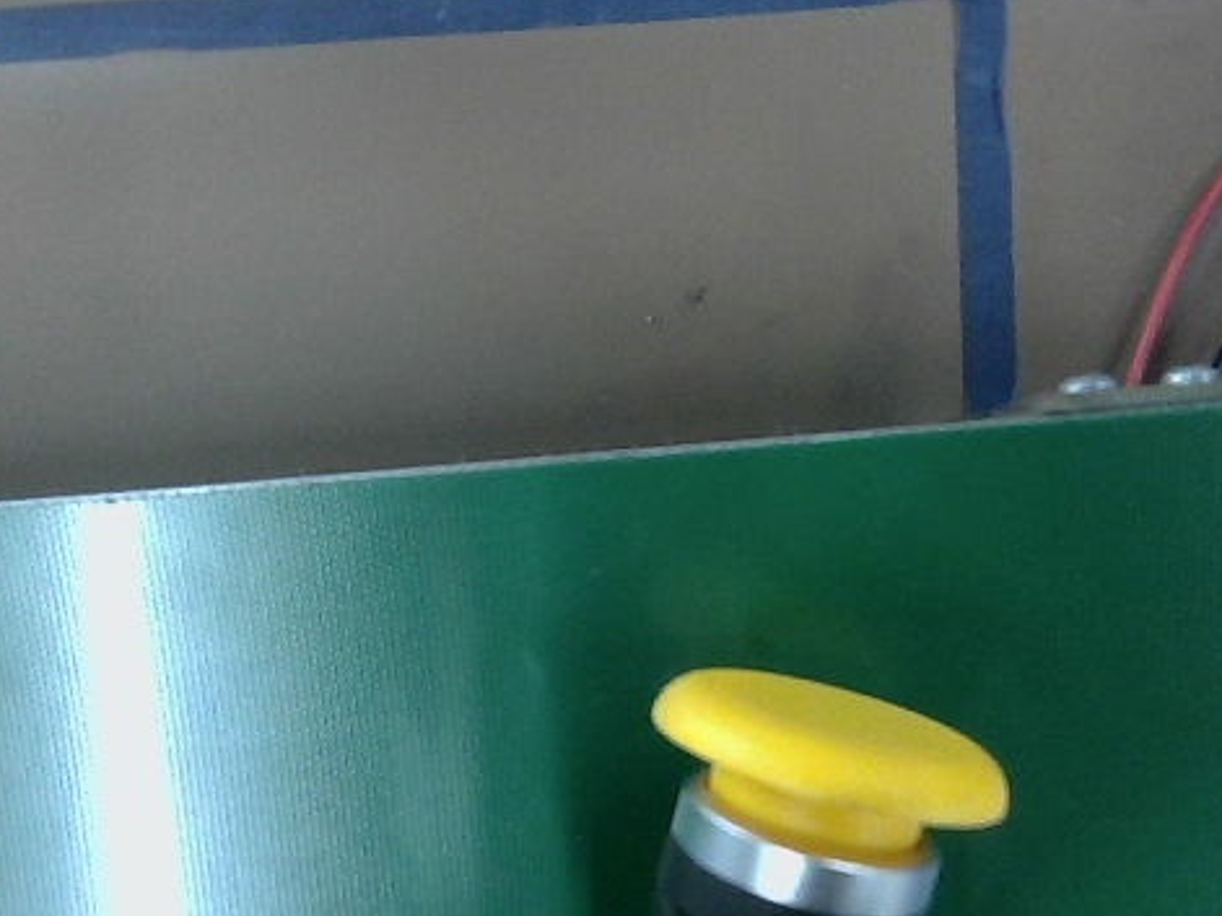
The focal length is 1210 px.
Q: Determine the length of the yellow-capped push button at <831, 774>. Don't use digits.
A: Four centimetres
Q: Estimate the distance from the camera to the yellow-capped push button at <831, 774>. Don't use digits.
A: Fourteen centimetres
